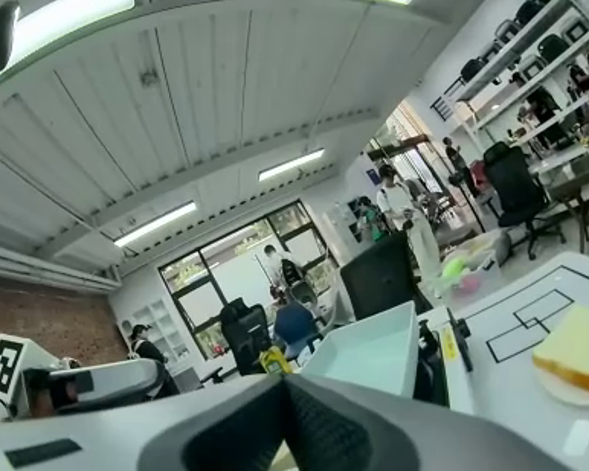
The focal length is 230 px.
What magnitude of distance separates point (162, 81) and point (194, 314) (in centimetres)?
347.5

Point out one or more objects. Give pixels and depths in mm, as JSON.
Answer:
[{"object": "pan", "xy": [373, 349], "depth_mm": 307}]

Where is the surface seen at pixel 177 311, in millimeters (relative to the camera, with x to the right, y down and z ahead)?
(-2058, 1321, 3627)

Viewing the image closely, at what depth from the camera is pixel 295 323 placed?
2104 millimetres

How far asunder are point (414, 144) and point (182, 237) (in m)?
5.711

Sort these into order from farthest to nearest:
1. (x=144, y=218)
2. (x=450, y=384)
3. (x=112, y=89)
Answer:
(x=144, y=218)
(x=112, y=89)
(x=450, y=384)

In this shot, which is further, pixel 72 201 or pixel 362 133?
pixel 362 133

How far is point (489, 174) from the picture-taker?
2.120 meters

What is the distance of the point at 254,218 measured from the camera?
4290mm

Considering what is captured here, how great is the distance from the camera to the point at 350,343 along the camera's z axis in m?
0.344

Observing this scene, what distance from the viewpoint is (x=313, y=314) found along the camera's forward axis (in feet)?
7.035

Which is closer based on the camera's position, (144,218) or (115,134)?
(115,134)

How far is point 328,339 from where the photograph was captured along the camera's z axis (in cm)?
35.6

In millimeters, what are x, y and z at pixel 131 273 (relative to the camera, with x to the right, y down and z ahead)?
(-2969, 647, 3619)

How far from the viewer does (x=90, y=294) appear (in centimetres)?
299.4

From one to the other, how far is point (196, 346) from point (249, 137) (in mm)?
3458

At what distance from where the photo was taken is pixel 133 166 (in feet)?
7.017

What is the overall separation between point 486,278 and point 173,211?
3.397 m
